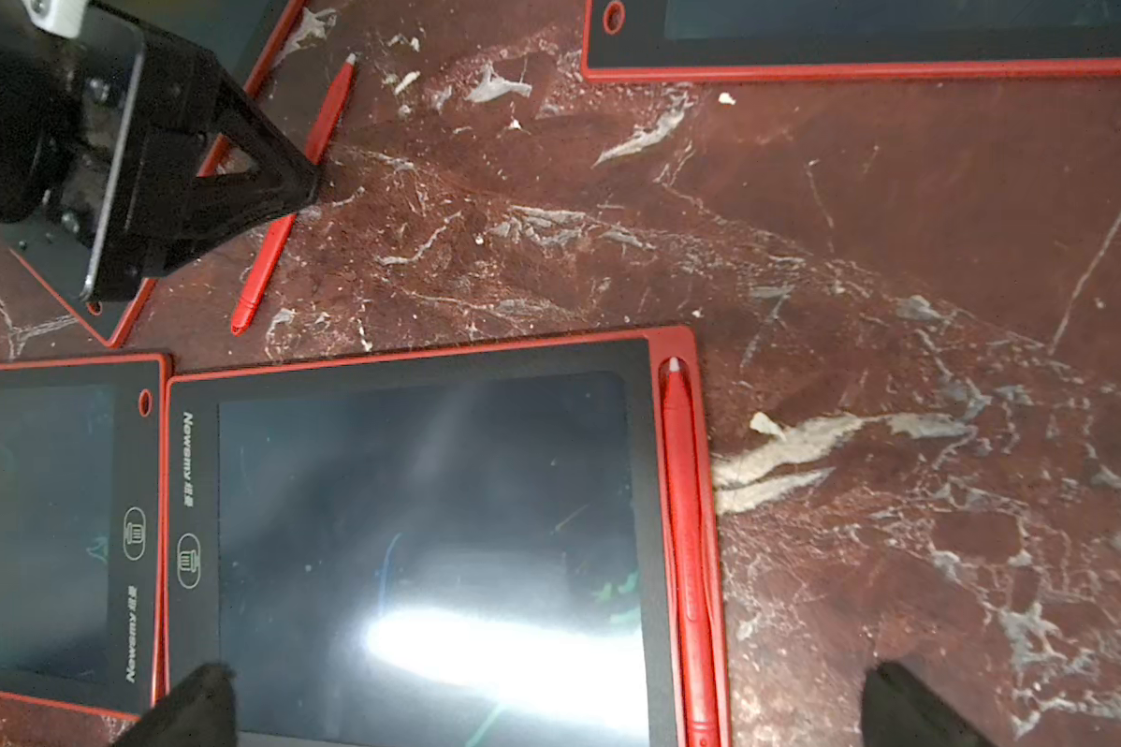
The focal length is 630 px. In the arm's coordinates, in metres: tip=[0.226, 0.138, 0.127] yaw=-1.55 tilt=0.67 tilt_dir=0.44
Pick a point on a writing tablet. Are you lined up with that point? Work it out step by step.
Writing tablet: pixel (424, 534)
Where the gripper would land if lowered straight down: (656, 556)
Gap right in the image ~ -0.084 m
Gap up in the image ~ 0.002 m
Image right, in the arm's axes = (cos(yaw), sin(yaw)) = (cos(-1.55), sin(-1.55)) = (0.021, -1.000)
Image up, in the arm's axes = (-sin(yaw), cos(yaw)) = (1.000, 0.021)
Move = gap right * image right + gap up * image up = -0.084 * (0.021, -1.000) + 0.002 * (1.000, 0.021) = (0.000, 0.084) m
New position = tip + move = (0.226, 0.138) + (0.000, 0.084) = (0.226, 0.222) m
Length of the move = sqrt(0.000**2 + 0.084**2) = 0.084 m
Lined up (within 0.02 m)? 0.084 >= 0.02, so no
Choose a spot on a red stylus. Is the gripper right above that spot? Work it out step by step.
Red stylus: pixel (343, 80)
Where the gripper would land if lowered straight down: (656, 556)
Gap right in the image ~ -0.123 m
Gap up in the image ~ 0.169 m
Image right, in the arm's axes = (cos(yaw), sin(yaw)) = (cos(-1.55), sin(-1.55)) = (0.021, -1.000)
Image up, in the arm's axes = (-sin(yaw), cos(yaw)) = (1.000, 0.021)
Move = gap right * image right + gap up * image up = -0.123 * (0.021, -1.000) + 0.169 * (1.000, 0.021) = (0.166, 0.127) m
New position = tip + move = (0.226, 0.138) + (0.166, 0.127) = (0.392, 0.265) m
Length of the move = sqrt(0.166**2 + 0.127**2) = 0.209 m
Lined up (within 0.02 m)? 0.209 >= 0.02, so no
